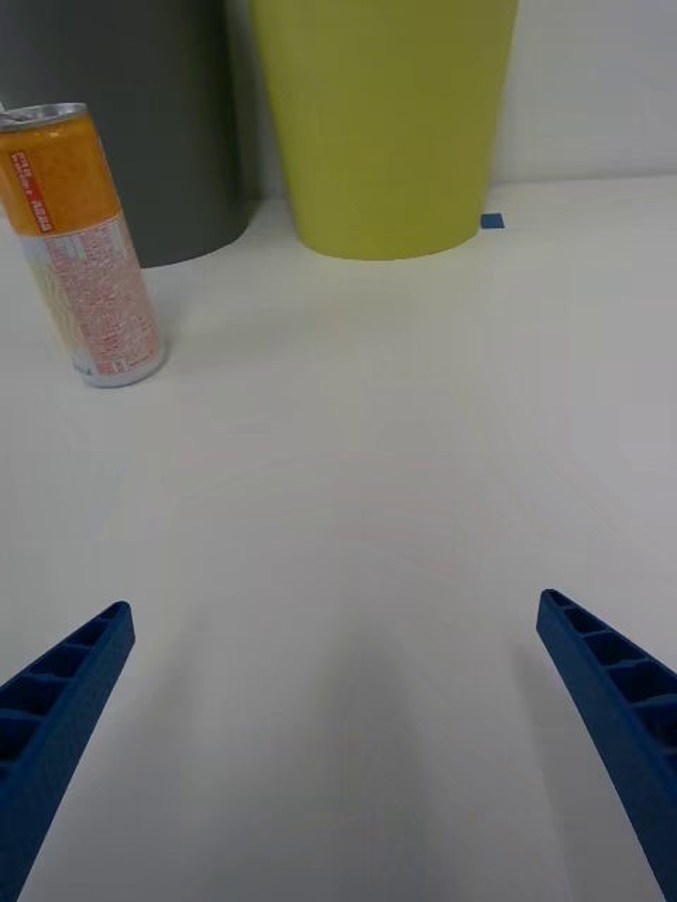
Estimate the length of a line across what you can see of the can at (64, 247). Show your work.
True size ≈ 4.8 cm
Opposite edges: (29, 259), (125, 228)
Size in pixels = √((125 − 29)² + (259 − 228)²) = 101 px
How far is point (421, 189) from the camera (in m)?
0.394
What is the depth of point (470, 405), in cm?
27.5
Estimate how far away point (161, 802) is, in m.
0.148
